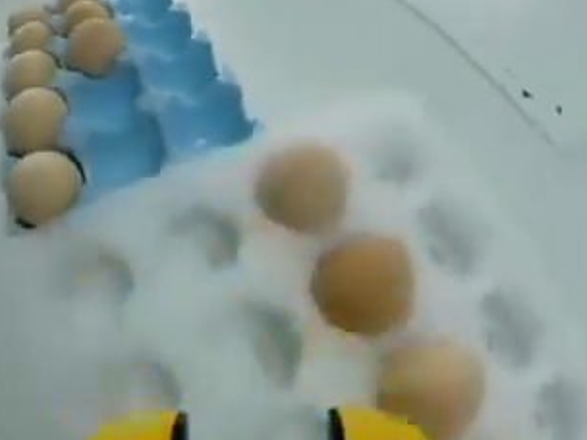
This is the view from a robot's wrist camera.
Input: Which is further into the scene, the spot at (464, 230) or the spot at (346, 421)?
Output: When the spot at (464, 230) and the spot at (346, 421) are compared by camera distance, the farther is the spot at (464, 230).
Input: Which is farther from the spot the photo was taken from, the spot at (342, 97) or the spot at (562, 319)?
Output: Out of the spot at (342, 97) and the spot at (562, 319), the one further from the camera is the spot at (342, 97).
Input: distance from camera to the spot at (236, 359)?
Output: Measured from the camera, the spot at (236, 359) is 0.154 metres away.
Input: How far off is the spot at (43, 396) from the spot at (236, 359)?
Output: The Euclidean distance from the spot at (236, 359) to the spot at (43, 396) measures 0.105 metres.
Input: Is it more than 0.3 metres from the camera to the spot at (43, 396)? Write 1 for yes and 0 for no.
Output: 0
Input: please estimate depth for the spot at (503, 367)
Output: The spot at (503, 367) appears at a camera distance of 0.167 metres.
